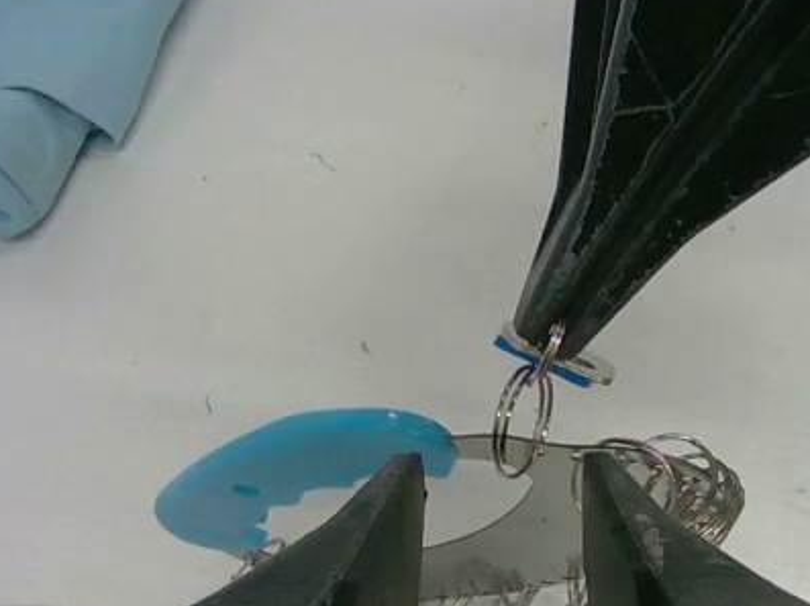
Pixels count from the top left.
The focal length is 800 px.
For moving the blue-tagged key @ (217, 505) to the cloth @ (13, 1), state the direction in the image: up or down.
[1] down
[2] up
2
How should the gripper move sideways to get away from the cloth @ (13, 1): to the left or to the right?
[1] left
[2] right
2
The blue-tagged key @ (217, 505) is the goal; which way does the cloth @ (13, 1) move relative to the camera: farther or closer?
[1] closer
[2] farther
1
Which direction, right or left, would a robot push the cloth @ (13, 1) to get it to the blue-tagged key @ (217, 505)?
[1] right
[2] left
1
